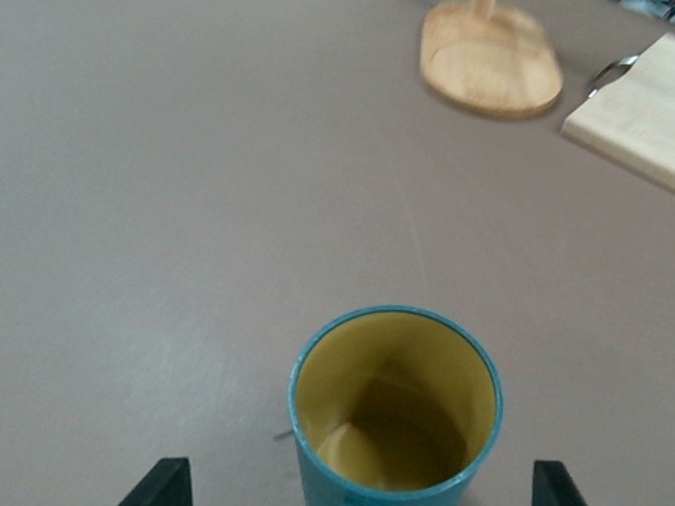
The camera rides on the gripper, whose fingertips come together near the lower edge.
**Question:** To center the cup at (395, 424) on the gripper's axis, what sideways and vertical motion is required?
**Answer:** right 9 millimeters; down 32 millimeters

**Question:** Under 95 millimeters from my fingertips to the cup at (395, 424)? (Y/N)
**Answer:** N

